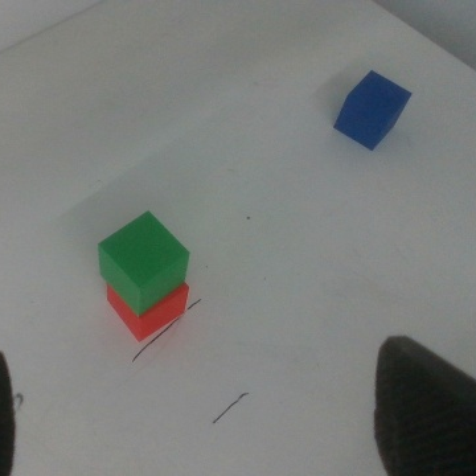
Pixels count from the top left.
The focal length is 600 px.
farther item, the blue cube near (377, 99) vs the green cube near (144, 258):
the blue cube
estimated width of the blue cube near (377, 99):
2.2 in
